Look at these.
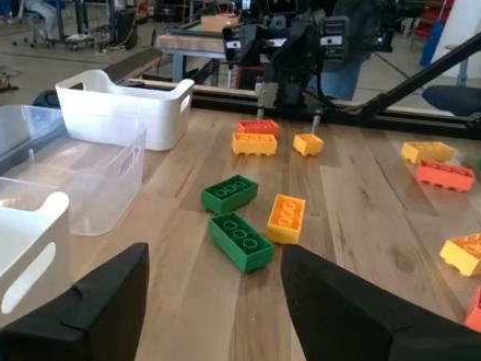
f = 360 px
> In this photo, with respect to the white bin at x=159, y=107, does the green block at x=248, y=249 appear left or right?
right
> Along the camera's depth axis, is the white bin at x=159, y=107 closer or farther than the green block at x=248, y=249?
farther
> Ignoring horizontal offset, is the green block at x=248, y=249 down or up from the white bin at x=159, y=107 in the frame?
down
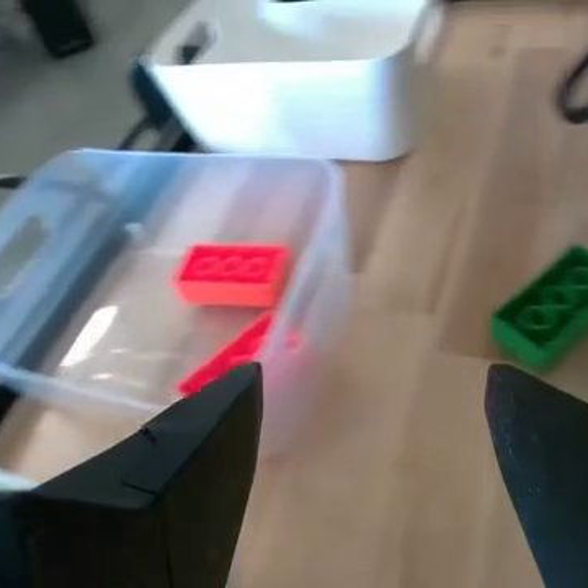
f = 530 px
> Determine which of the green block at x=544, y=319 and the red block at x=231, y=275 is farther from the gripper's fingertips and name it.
red block
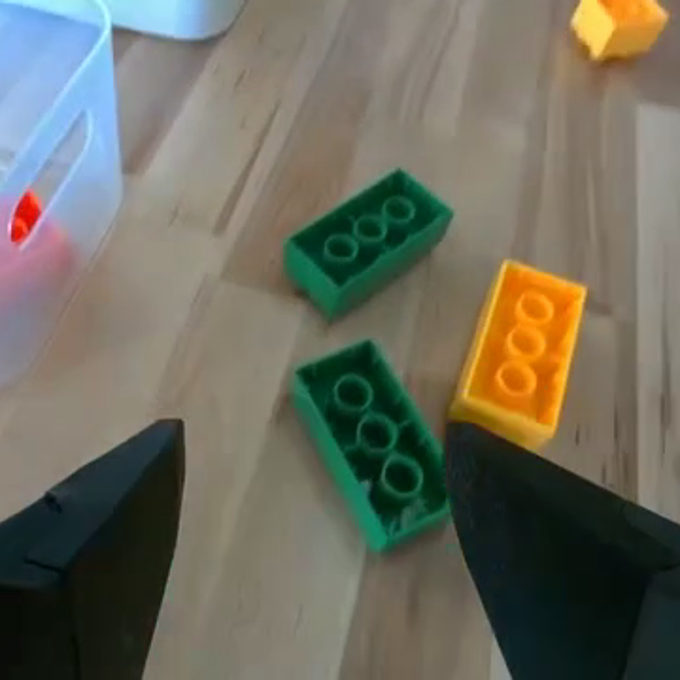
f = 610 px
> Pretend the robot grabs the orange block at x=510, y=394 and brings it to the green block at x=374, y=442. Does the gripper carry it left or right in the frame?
left
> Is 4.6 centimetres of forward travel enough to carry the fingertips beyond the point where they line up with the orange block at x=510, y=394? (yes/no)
no
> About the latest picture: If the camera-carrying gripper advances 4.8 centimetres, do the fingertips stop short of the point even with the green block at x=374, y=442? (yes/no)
yes
